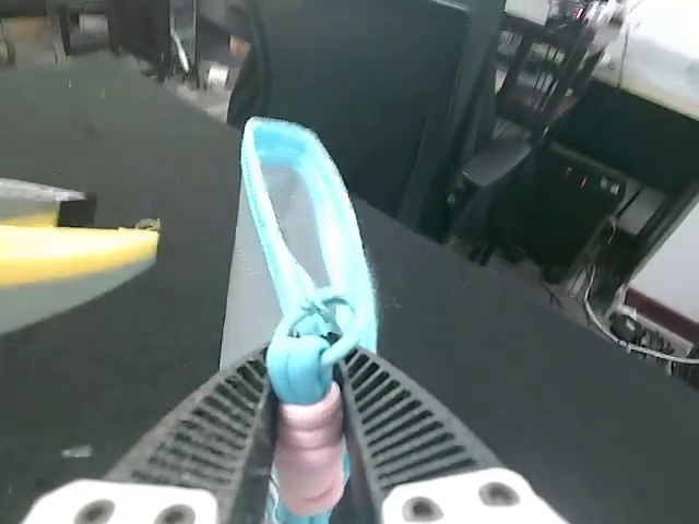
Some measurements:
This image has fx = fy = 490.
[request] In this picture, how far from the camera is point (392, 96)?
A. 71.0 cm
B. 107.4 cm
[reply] A.
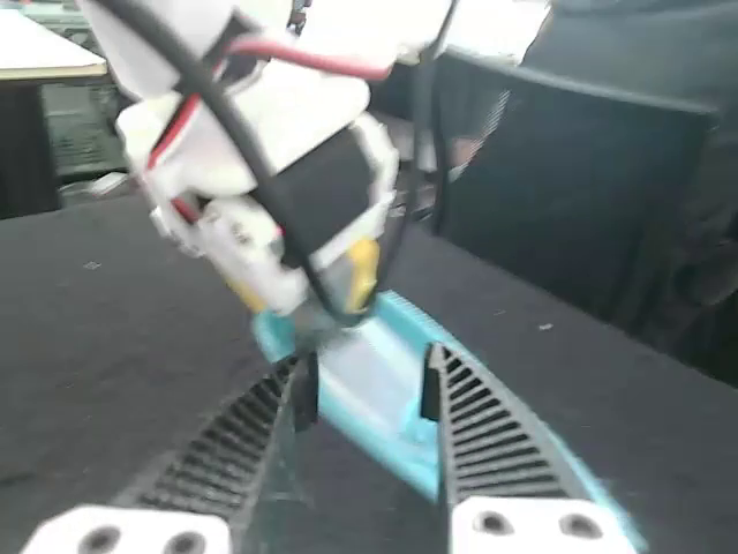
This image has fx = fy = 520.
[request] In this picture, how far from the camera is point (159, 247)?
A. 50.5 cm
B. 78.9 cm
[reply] A.
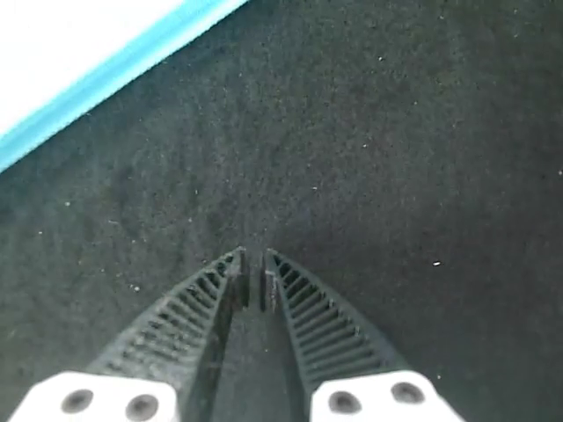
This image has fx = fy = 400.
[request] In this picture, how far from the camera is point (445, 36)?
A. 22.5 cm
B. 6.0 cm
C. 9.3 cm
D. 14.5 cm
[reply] D.
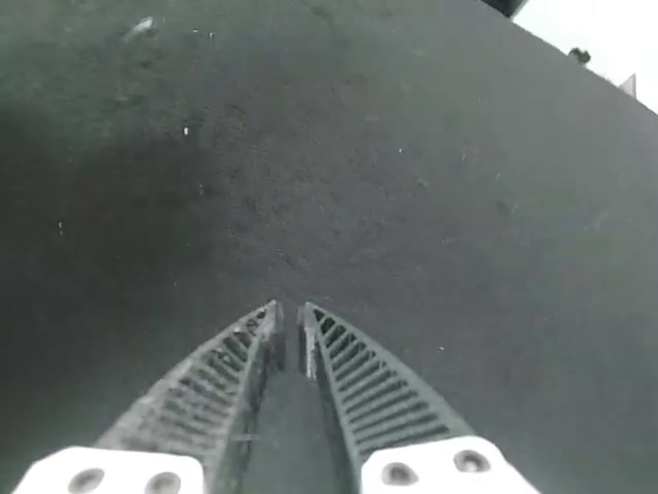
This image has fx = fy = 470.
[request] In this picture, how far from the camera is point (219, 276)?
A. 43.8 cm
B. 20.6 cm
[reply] B.
